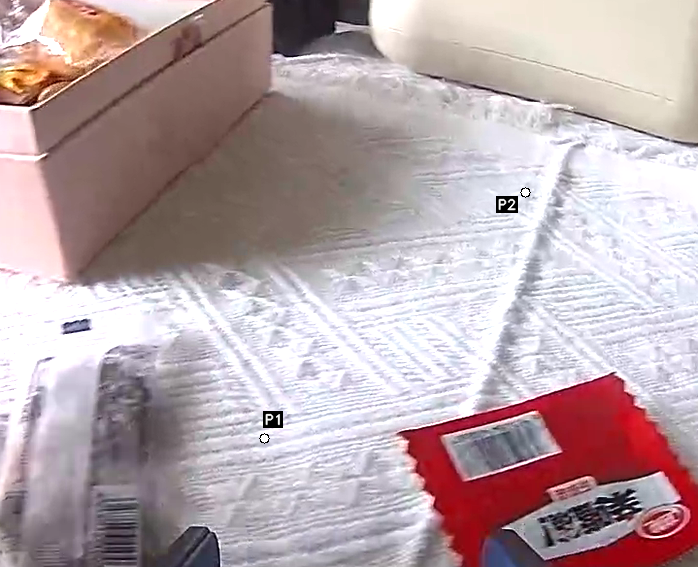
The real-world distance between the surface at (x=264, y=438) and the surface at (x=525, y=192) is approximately 18.0cm.
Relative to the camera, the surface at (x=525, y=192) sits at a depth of 31.8cm.
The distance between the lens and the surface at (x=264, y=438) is 19.6cm.
